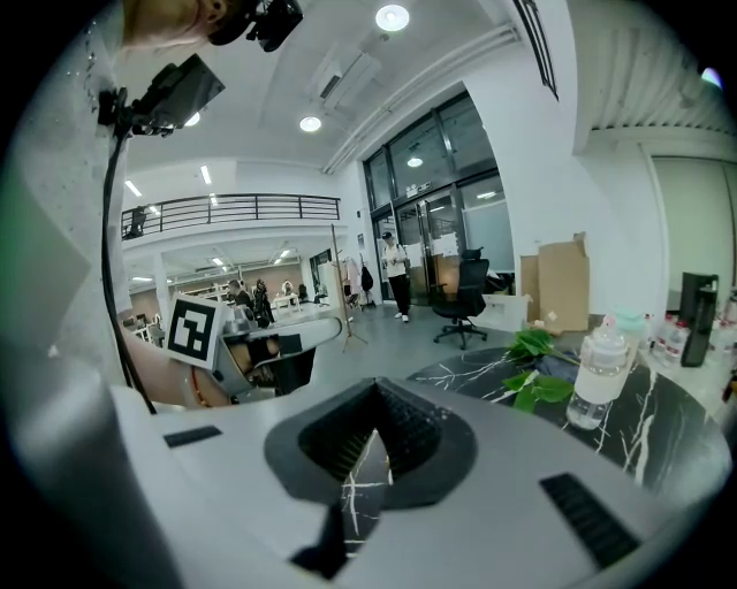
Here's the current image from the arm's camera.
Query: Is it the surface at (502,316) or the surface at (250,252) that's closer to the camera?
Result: The surface at (502,316)
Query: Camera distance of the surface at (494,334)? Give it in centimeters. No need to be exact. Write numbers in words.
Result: Two hundred eleven centimetres
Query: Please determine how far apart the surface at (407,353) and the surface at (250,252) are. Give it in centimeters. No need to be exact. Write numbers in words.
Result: Four hundred ninety-nine centimetres
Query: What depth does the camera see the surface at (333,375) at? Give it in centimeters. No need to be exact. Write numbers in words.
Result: One hundred seventy-eight centimetres
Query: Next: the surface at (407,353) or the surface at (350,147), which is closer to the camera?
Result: The surface at (407,353)
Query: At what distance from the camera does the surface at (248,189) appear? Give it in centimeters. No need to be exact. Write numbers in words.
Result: Three hundred fifty-three centimetres
